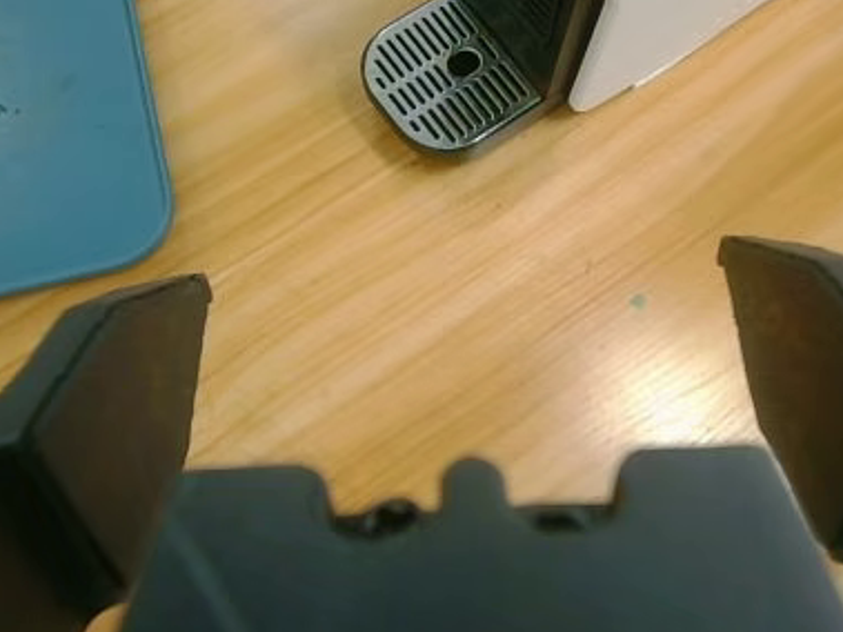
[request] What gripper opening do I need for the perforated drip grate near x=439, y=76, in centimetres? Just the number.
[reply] 7.4
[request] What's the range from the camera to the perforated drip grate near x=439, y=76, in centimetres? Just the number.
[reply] 35.3
